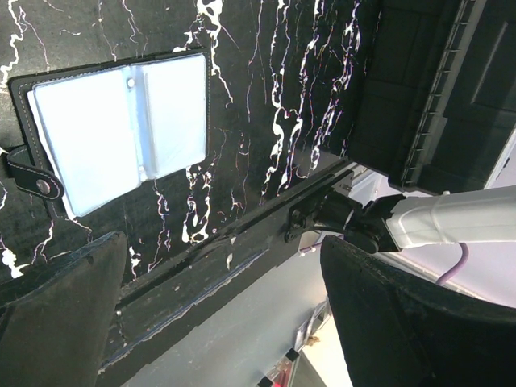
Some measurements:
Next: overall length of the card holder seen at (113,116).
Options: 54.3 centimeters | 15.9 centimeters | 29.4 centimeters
15.9 centimeters
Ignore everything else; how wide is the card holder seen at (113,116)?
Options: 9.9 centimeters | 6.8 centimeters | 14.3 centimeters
9.9 centimeters
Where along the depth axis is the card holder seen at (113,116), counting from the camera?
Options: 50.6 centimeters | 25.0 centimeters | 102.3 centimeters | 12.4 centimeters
25.0 centimeters
